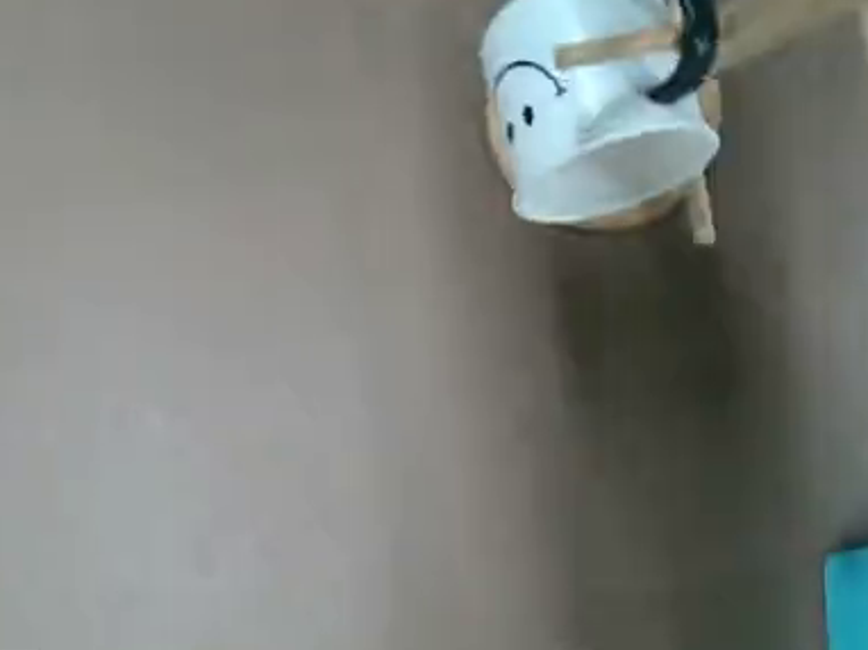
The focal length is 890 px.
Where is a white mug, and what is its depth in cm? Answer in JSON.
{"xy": [589, 148], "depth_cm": 38.0}
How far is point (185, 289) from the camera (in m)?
0.593
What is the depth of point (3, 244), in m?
0.587
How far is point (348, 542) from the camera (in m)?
0.617
